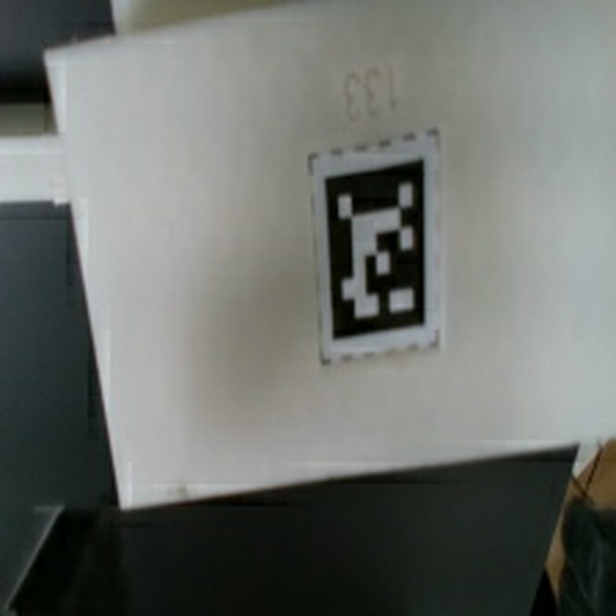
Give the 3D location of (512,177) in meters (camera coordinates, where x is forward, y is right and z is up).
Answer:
(0.085, 0.039, 0.014)

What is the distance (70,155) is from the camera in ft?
0.271

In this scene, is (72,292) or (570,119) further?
(72,292)

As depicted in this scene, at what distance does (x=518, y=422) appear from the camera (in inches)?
3.77

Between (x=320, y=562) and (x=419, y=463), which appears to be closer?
(x=419, y=463)

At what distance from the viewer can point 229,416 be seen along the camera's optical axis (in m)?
0.095

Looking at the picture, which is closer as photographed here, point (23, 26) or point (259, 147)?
point (259, 147)

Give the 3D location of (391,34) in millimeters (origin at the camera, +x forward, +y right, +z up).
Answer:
(79, 14, 28)

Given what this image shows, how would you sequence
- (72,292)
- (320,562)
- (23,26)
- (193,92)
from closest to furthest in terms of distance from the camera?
(193,92) < (23,26) < (72,292) < (320,562)

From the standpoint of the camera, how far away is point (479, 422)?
96mm

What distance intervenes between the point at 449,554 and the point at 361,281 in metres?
0.343

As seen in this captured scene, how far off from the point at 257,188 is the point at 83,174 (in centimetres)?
3.3

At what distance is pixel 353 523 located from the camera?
1.200 feet

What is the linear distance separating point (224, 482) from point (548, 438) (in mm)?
72

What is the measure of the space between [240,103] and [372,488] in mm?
300

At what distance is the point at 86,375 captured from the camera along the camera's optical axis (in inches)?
11.79

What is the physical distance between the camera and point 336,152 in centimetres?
8.3

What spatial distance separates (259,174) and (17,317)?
0.877 ft

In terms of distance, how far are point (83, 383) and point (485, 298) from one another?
0.946ft

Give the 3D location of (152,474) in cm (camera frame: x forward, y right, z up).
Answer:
(9.7, -3.6, -2.1)

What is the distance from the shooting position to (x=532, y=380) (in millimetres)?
94

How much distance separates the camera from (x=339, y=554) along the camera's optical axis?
1.235 ft

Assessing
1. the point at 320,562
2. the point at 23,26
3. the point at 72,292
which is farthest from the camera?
the point at 320,562
